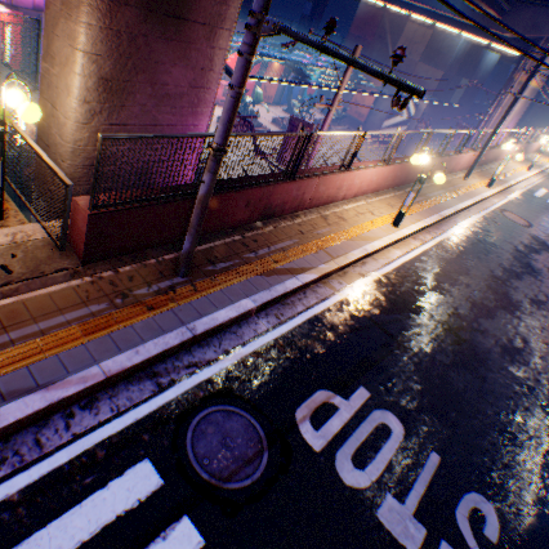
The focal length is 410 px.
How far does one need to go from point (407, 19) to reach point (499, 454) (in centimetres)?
4539

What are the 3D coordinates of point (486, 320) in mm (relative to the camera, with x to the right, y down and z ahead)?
(5008, 1025, 10067)

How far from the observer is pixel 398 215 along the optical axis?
38.8ft

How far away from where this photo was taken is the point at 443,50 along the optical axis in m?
39.0

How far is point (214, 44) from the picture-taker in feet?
24.3

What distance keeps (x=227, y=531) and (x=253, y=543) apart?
0.29 m

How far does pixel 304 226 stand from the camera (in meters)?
10.1

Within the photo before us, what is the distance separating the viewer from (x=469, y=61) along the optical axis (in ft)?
140

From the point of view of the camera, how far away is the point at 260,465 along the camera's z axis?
5.29m

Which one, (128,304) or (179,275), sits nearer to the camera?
(128,304)

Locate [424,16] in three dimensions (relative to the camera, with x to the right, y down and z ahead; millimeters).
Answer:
(12093, -20898, 31457)

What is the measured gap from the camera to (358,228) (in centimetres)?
1111

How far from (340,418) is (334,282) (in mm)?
3328

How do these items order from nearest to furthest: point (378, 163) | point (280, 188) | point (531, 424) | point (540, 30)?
point (531, 424)
point (280, 188)
point (378, 163)
point (540, 30)

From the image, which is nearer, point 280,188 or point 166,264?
point 166,264

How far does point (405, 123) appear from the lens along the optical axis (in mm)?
42556

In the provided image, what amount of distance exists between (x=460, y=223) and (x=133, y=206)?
12449 mm

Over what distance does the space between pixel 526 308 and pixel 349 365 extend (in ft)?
22.4

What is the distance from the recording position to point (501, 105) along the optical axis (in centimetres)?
2915

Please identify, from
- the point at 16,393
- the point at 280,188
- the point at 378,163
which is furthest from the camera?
the point at 378,163

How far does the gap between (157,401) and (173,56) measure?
5.72 metres

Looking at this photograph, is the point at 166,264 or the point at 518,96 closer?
the point at 166,264

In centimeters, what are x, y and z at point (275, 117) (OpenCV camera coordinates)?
(2, -1472, 3714)
